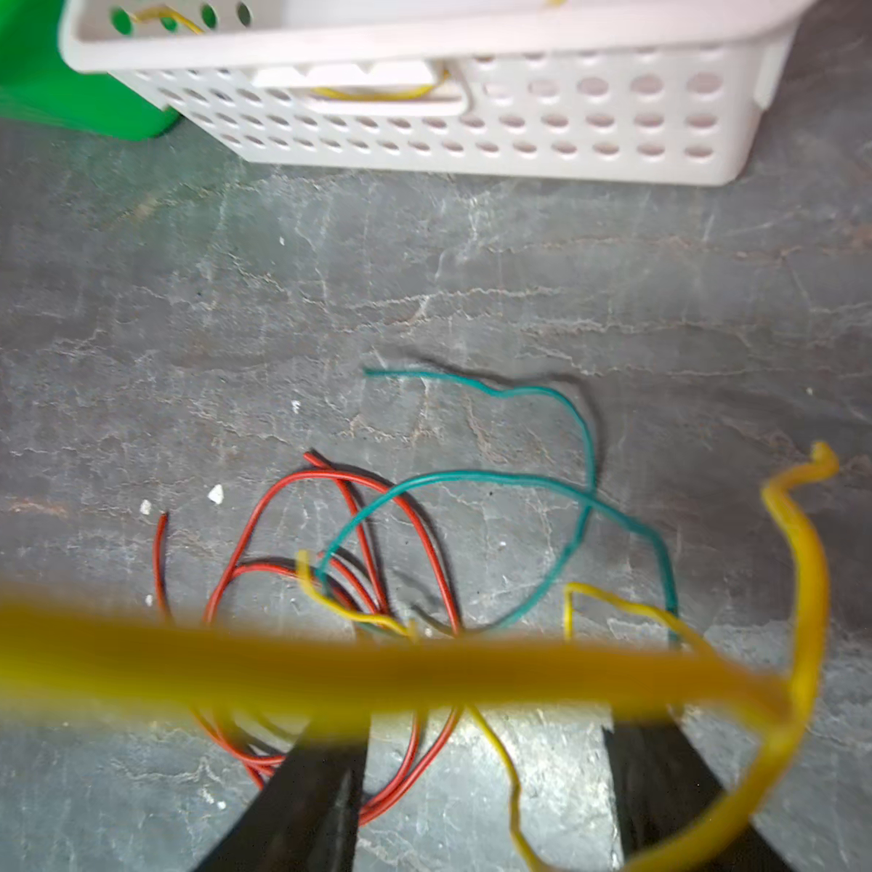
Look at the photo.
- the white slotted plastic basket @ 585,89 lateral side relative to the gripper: right
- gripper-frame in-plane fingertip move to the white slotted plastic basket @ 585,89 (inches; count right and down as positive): [1.1, -4.2]
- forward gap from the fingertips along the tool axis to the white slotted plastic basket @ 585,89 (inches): 4.1
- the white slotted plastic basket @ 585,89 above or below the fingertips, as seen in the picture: above
